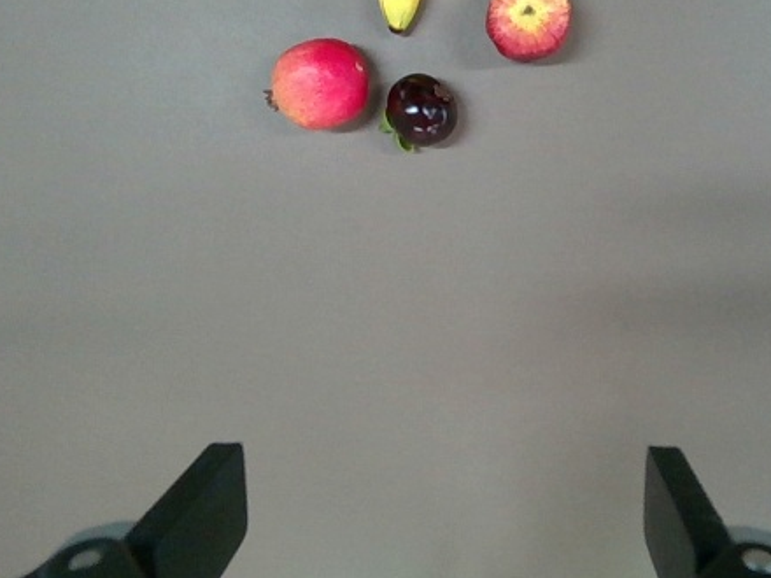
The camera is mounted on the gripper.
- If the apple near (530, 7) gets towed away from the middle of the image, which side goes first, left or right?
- Right.
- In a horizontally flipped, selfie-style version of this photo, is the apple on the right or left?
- Left.
